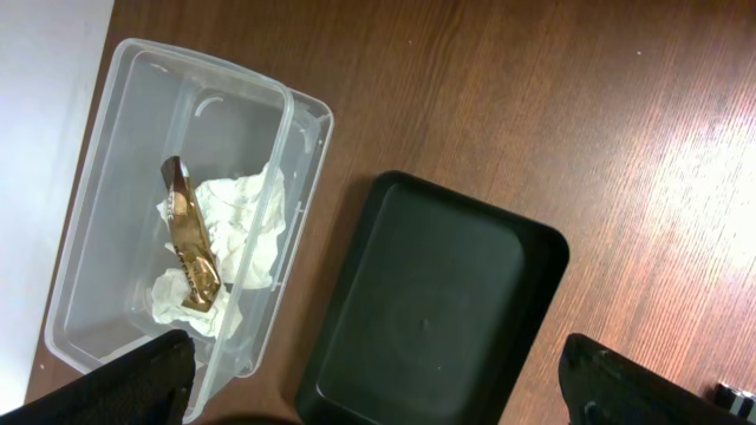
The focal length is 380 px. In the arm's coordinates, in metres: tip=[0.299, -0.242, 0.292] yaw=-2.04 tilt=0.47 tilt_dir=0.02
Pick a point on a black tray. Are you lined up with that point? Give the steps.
Black tray: at (453, 270)
Going straight down, the gripper lands at: (444, 243)
Error right in the image ≈ 0.008 m
Error up in the image ≈ -0.027 m
Image right, in the arm's axes = (cos(yaw), sin(yaw)) = (cos(-2.04), sin(-2.04)) = (-0.452, -0.892)
Image up, in the arm's axes = (-sin(yaw), cos(yaw)) = (0.892, -0.452)
Move = error right × image right + error up × image up = 0.008 × (-0.452, -0.892) + (-0.027) × (0.892, -0.452) = (-0.028, 0.005) m
Target = tip + move = (0.299, -0.242) + (-0.028, 0.005) = (0.271, -0.237) m
Distance to move = √((-0.028)² + 0.005²) = 0.028 m
Lined up (within 0.02 m)? 0.028 ≥ 0.02, so no
